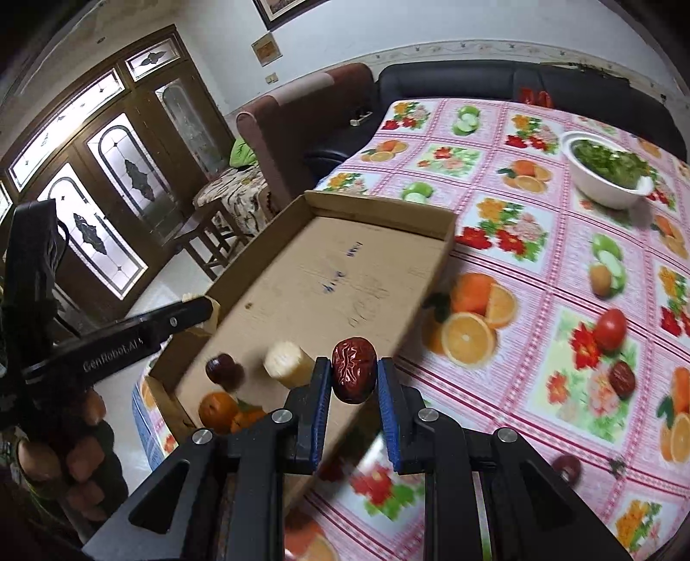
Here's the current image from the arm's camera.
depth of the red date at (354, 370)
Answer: Roughly 11.3 centimetres
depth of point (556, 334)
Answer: Roughly 16.4 centimetres
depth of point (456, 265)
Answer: Roughly 23.6 centimetres
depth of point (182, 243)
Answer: Roughly 148.6 centimetres
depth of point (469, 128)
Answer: Roughly 36.0 centimetres
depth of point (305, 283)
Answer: Roughly 27.3 centimetres
